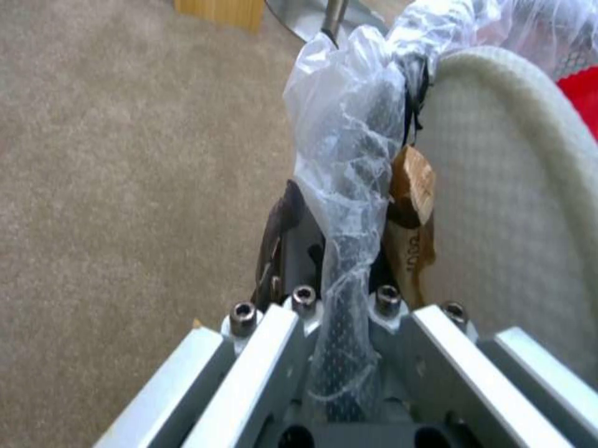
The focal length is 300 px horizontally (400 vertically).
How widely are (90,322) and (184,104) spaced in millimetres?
396

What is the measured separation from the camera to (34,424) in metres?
0.311

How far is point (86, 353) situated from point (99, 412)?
2.28 inches

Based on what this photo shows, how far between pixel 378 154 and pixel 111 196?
48.9 cm

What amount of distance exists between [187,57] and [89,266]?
481mm

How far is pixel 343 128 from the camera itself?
11.2 cm

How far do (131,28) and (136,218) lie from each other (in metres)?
0.460

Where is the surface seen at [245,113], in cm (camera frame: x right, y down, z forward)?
(-12.1, -19.6, 70.1)

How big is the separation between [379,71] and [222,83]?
0.688m

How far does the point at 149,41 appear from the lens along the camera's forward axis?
72.3 centimetres

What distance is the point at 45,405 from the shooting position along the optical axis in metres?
0.321

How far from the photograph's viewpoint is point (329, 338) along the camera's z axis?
9.9cm

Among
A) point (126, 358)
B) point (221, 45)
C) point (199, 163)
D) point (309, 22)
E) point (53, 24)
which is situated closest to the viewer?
point (126, 358)

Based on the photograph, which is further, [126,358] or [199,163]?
[199,163]

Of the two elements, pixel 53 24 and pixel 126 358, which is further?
pixel 53 24

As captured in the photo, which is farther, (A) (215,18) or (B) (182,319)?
(A) (215,18)

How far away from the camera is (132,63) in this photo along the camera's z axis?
26.08 inches

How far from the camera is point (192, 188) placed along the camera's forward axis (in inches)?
21.19

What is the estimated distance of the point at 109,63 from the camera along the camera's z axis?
637 mm

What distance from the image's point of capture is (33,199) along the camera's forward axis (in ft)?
1.417

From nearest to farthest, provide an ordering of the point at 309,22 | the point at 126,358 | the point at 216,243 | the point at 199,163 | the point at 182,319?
the point at 126,358 < the point at 182,319 < the point at 216,243 < the point at 199,163 < the point at 309,22

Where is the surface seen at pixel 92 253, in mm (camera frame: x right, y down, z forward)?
(-288, 29, 420)

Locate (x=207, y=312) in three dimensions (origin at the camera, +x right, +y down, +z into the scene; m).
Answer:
(-0.129, 0.093, 0.431)
